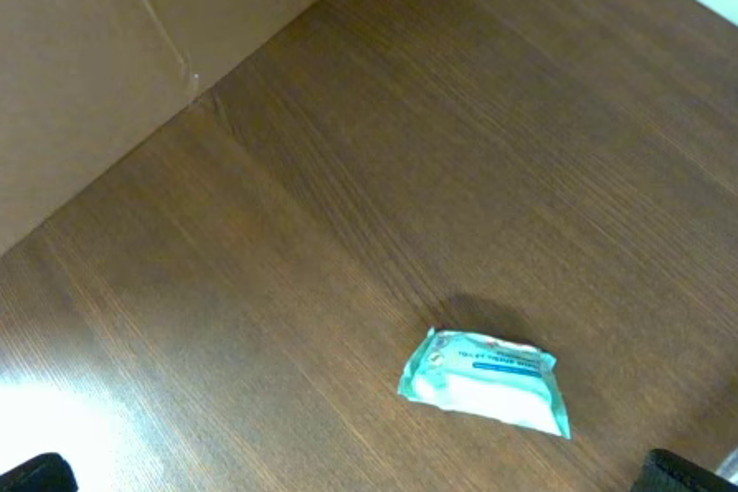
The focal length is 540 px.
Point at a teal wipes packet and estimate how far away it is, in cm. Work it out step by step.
Position in the image: (481, 375)
Endpoints: (410, 359), (559, 394)
Apparent span = sqrt((559 - 410)**2 + (394 - 359)**2) = 153 px
True span ~ 11.2 cm
Distance from the camera = focal length * true span / apparent span = 540 * 11.2 / 153 = 39.5 cm
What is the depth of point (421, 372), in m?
0.396
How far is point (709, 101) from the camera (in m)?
0.488
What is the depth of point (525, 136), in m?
0.496
